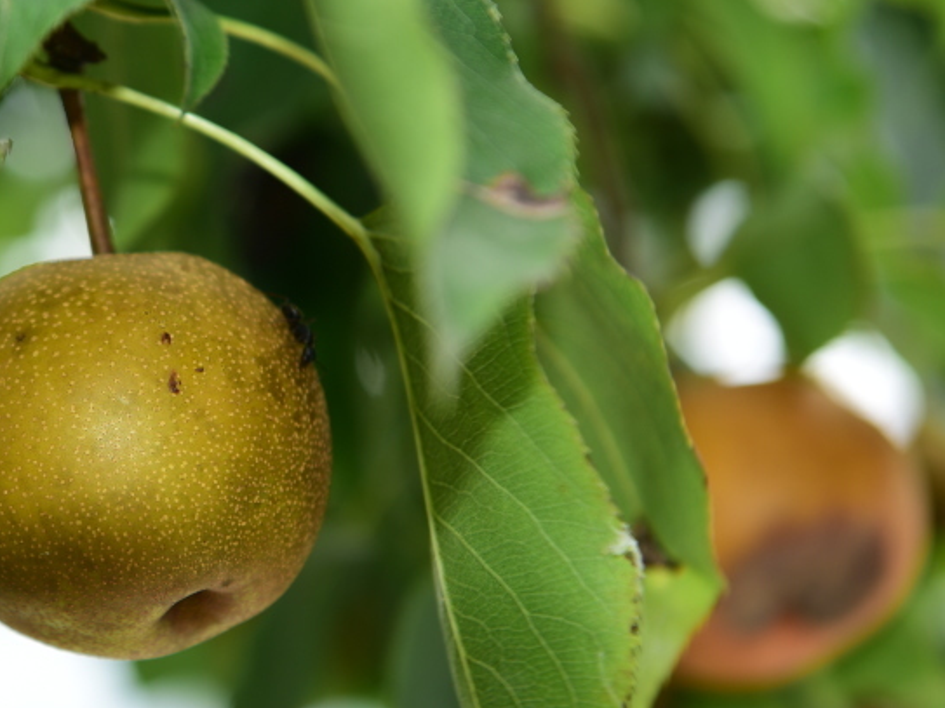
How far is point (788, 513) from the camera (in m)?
0.839
